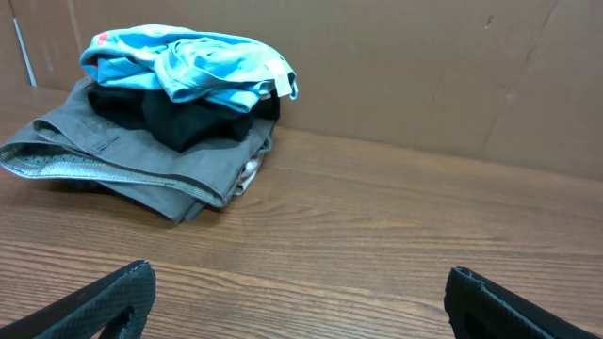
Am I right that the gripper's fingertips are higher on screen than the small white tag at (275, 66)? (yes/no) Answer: no
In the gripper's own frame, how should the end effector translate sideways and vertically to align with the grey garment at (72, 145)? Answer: 232 mm to the left, then 40 mm down
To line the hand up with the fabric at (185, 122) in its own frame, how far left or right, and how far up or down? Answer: 124 mm to the left, then 25 mm down
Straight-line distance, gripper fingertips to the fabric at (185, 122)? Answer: 272 mm
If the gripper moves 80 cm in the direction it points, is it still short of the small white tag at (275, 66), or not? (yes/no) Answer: no
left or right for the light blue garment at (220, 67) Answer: left
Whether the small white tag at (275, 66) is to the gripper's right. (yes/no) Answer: no
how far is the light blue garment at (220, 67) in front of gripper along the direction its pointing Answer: 280 mm
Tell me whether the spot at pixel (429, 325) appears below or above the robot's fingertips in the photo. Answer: below
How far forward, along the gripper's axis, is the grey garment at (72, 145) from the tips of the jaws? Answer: 214 mm
